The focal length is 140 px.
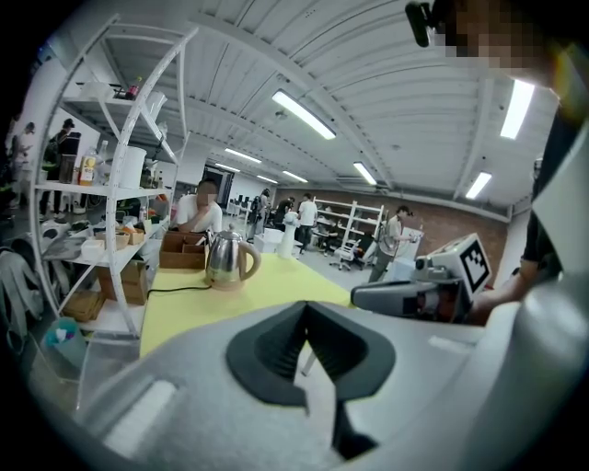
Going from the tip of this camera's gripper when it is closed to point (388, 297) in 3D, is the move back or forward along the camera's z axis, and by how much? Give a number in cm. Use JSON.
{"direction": "forward", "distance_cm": 2.8}

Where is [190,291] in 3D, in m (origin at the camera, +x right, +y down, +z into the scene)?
(-0.371, 0.195, 0.372)

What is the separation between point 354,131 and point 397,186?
9.530ft

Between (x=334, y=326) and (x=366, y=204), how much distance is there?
5.204 metres

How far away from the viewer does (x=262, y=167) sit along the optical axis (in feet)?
17.023

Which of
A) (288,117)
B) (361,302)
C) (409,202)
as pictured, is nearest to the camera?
(361,302)

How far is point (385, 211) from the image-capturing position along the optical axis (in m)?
4.196

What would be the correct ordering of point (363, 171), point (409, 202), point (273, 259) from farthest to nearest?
point (409, 202)
point (363, 171)
point (273, 259)

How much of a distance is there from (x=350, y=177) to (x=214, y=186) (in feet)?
14.754

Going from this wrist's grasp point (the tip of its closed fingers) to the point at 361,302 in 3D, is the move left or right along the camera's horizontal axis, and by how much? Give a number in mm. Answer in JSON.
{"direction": "right", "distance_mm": 66}

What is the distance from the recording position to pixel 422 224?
11.081ft

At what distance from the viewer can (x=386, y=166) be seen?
3120mm

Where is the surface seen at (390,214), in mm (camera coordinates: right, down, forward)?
(2927, -597, 4065)

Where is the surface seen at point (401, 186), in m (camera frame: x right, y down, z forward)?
(3.270, -1.523, 3.815)

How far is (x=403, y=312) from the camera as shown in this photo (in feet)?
0.411

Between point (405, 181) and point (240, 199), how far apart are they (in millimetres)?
5921

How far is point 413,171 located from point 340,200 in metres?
2.781

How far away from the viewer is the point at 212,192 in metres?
1.169

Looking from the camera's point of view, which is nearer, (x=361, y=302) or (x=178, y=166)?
(x=361, y=302)

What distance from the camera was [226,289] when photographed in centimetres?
45.0

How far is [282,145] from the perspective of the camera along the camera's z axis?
3.269 meters

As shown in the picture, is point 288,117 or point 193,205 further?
point 288,117

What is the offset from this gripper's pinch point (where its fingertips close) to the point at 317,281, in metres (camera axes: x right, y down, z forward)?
(0.086, 0.211, 0.627)

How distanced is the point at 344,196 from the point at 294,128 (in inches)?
127.86

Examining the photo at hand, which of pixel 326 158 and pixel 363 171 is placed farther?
pixel 326 158

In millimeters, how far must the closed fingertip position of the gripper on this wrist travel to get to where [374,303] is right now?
93

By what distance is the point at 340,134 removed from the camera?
8.056ft
